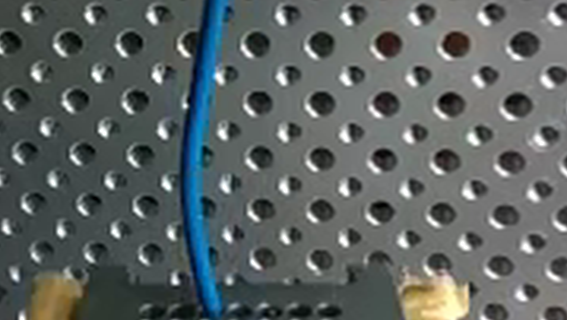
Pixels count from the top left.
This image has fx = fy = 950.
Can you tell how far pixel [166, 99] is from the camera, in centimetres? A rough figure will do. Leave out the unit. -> 31
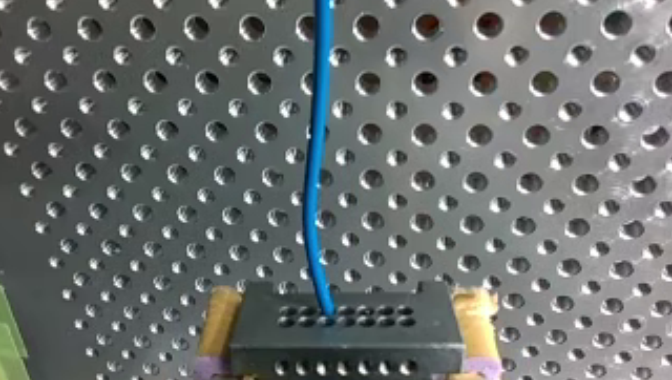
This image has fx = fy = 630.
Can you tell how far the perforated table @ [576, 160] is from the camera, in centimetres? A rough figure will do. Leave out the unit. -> 23
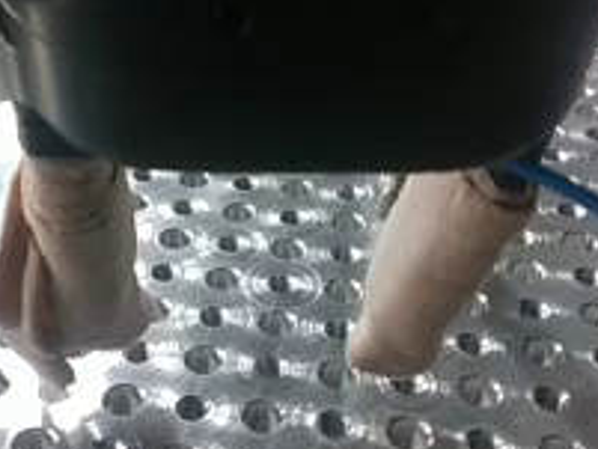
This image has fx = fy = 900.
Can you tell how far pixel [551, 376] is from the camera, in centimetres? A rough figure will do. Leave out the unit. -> 19
